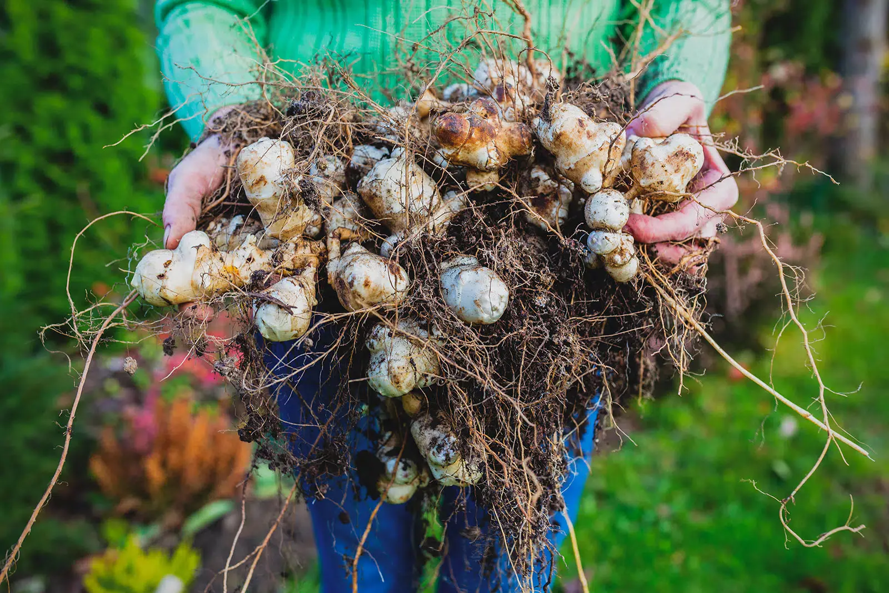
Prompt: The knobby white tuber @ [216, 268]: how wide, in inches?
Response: 1.7 in

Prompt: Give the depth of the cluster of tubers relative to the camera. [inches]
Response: 21.1 in

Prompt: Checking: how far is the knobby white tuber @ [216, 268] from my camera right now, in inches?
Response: 21.4 in

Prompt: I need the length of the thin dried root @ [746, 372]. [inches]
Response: 8.0 in

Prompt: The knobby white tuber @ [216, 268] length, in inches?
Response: 5.2 in

